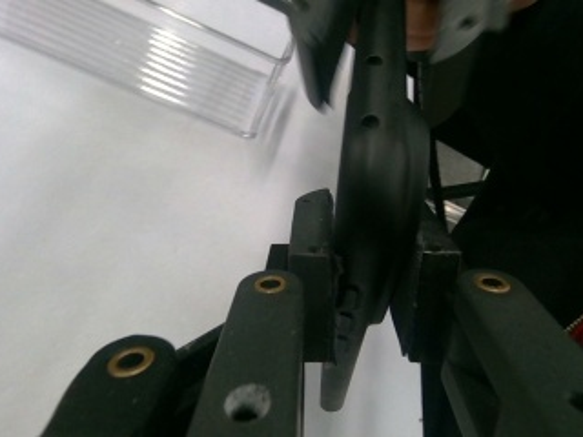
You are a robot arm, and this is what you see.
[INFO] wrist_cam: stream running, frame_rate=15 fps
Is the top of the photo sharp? No, it's somewhat blurry
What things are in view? A dark gripper holding a long black object, a clear ridged plastic item, a white surface, and part of a hand at the top.
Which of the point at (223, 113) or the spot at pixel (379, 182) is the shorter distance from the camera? The spot at pixel (379, 182)
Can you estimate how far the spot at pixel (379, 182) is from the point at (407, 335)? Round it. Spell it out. Three centimetres
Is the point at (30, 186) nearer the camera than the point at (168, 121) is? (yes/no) Yes
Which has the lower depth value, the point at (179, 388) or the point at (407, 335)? The point at (179, 388)
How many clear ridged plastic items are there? Just one
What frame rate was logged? 15 fps
